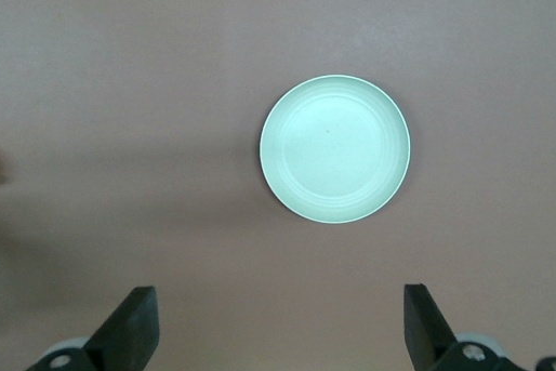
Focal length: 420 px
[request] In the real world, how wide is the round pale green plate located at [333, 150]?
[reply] My estimate is 22.6 cm.
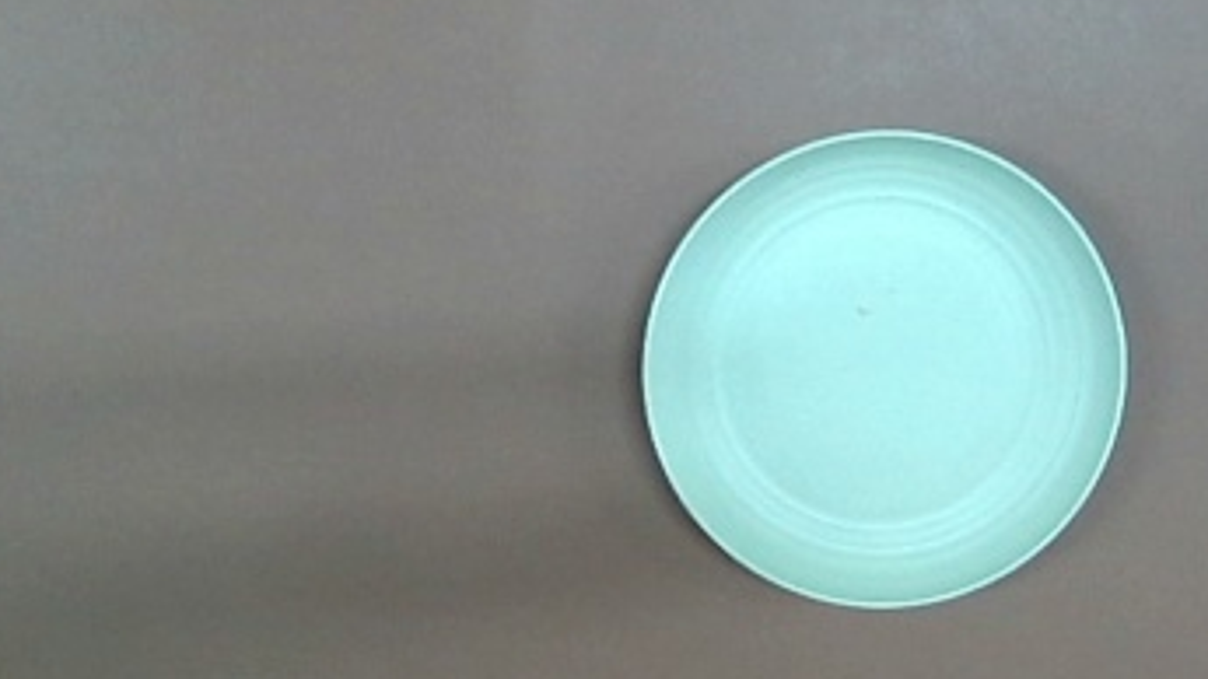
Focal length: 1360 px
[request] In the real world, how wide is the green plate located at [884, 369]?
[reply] My estimate is 22.5 cm.
